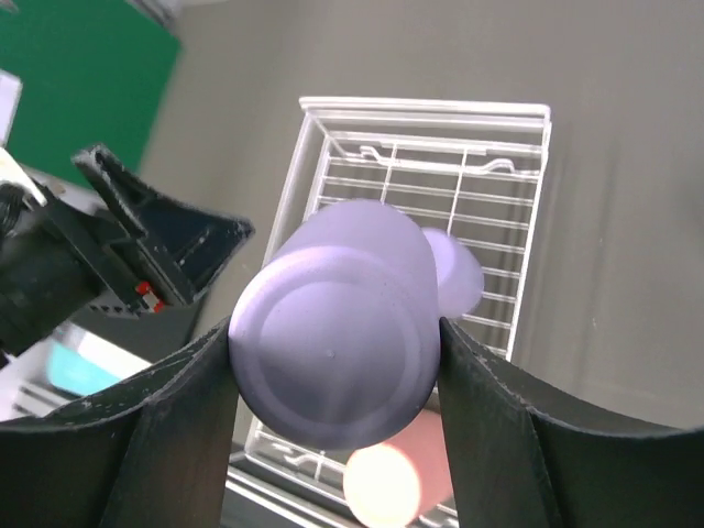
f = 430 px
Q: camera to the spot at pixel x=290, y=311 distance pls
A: 12.2 cm.
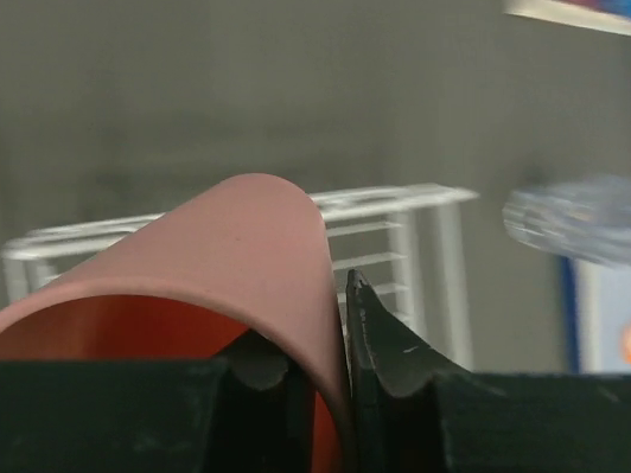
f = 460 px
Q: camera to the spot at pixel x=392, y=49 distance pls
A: 42.8 cm.
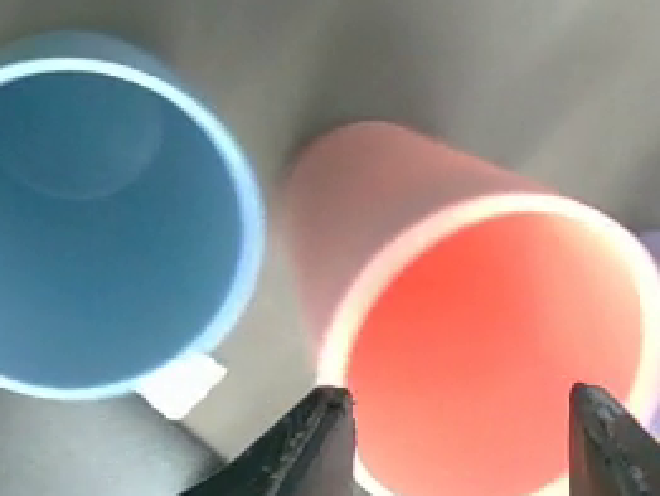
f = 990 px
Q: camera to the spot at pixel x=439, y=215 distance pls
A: 21.4 cm.
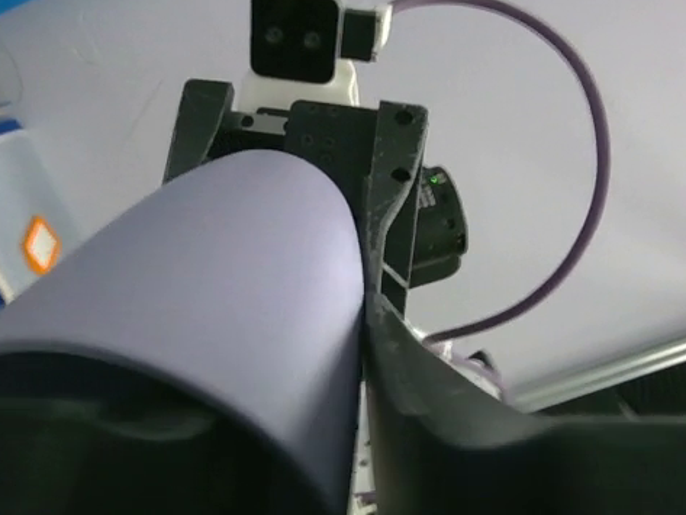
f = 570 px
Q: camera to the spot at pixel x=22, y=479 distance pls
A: 3.1 cm.
